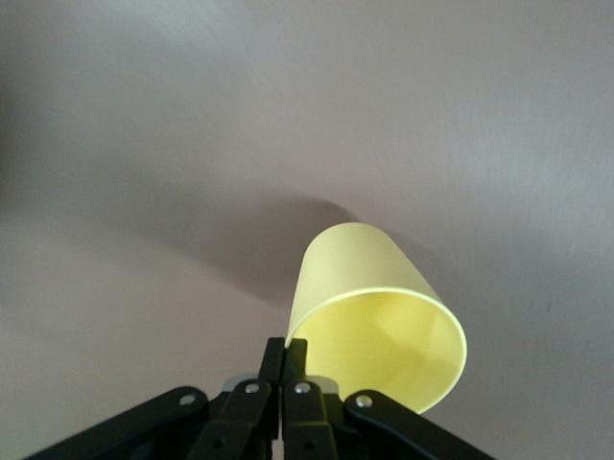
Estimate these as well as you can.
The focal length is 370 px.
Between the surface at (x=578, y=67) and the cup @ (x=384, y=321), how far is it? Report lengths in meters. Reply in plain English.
The distance of the cup @ (x=384, y=321) from the surface at (x=578, y=67) is about 0.183 m.
